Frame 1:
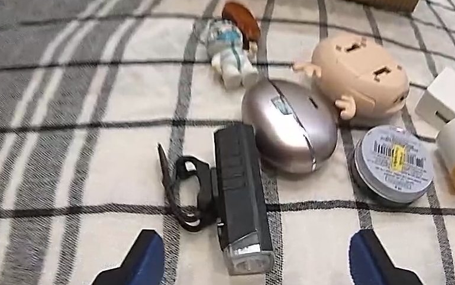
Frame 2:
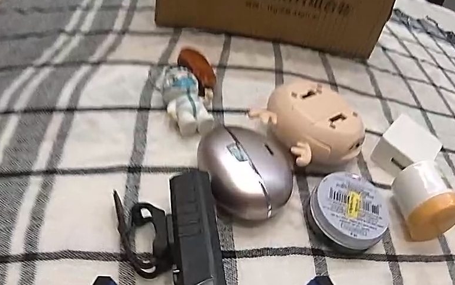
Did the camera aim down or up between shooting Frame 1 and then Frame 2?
up
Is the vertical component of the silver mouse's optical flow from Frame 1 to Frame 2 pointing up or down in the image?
down
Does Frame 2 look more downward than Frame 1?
no
